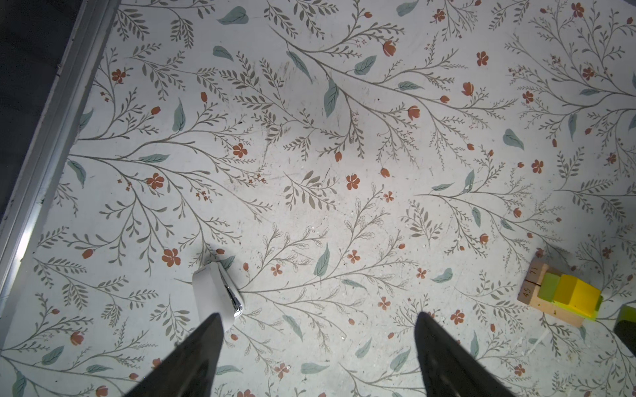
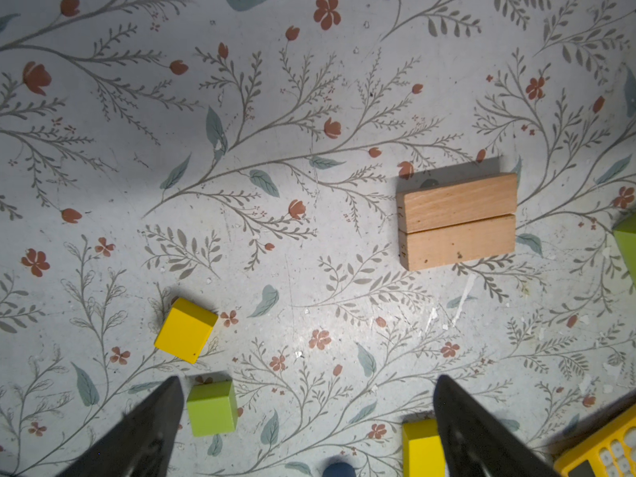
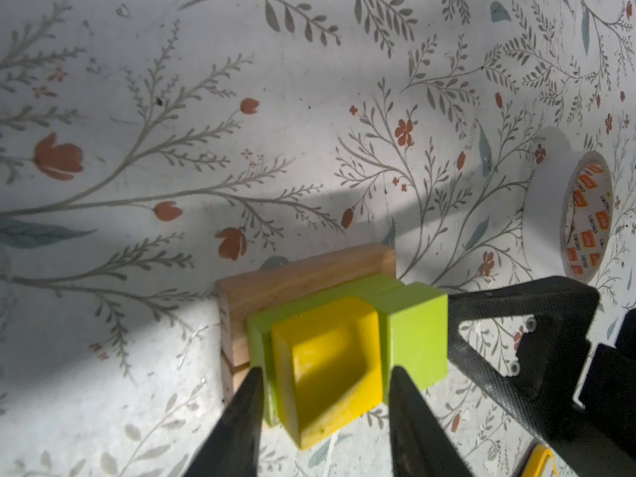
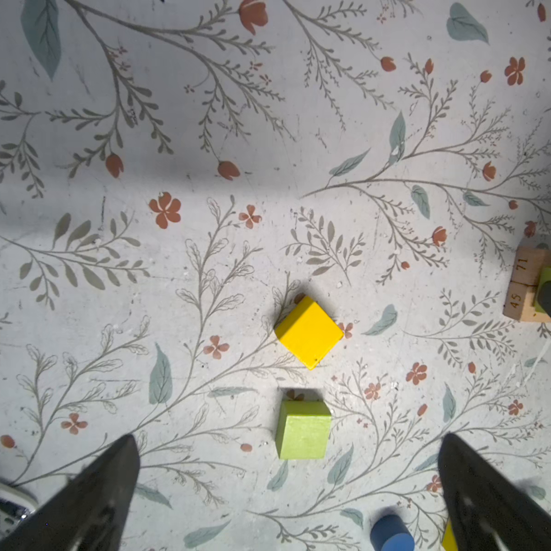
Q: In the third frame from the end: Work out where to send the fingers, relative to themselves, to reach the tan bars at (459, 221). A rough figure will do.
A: right 10 cm, up 2 cm, forward 10 cm
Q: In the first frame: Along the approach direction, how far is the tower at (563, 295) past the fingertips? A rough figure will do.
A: approximately 11 cm
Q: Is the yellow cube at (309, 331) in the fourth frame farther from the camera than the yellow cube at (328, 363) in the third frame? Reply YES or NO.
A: YES
